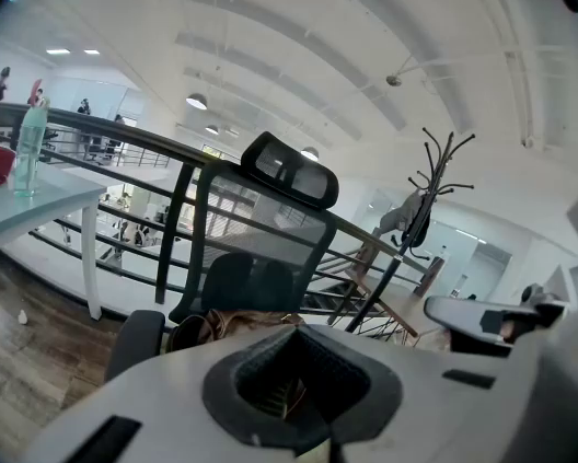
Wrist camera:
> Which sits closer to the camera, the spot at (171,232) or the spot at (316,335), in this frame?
Of the spot at (316,335) and the spot at (171,232), the one nearer the lens is the spot at (316,335).
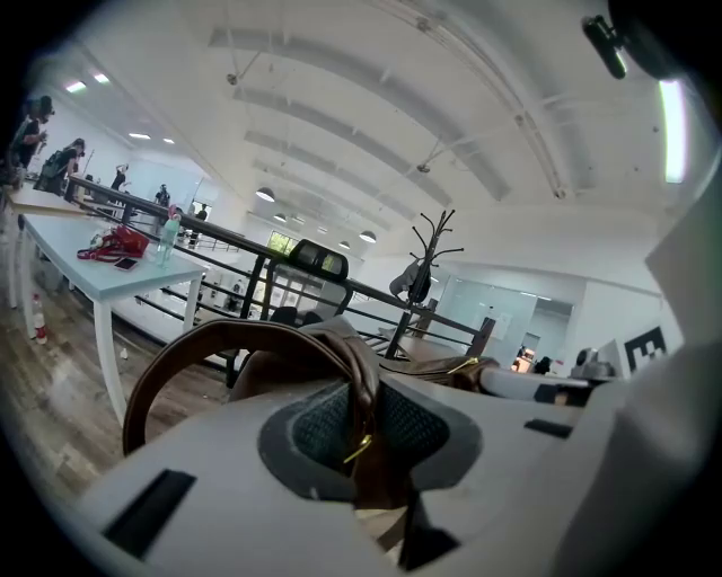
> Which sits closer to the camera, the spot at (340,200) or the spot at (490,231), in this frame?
Of the spot at (490,231) and the spot at (340,200), the one nearer the lens is the spot at (490,231).
